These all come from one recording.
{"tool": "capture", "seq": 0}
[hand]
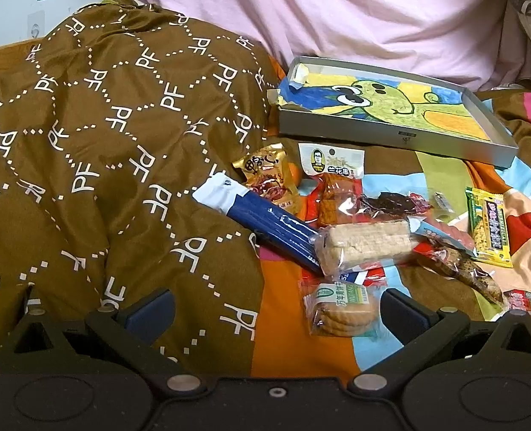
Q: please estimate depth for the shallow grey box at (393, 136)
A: 372mm.
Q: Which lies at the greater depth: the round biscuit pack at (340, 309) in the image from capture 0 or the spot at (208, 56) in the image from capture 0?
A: The spot at (208, 56) in the image from capture 0.
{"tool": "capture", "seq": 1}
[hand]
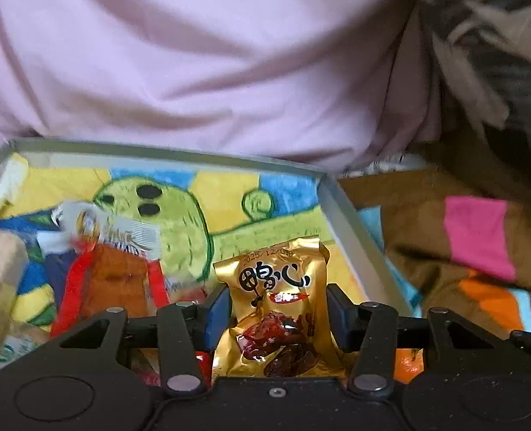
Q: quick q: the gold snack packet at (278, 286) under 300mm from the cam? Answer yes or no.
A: Yes.
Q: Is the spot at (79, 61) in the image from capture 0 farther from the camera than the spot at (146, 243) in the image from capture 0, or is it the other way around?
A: The spot at (79, 61) in the image from capture 0.
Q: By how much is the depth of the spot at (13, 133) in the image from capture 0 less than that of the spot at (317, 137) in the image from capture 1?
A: 147mm.
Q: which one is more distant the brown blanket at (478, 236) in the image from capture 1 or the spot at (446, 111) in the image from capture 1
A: The spot at (446, 111) in the image from capture 1.
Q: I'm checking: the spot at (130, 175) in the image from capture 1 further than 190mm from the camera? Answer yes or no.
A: Yes.
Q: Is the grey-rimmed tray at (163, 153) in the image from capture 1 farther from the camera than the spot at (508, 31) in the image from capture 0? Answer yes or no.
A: No.
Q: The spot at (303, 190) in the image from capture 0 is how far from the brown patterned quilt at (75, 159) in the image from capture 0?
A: 234mm.
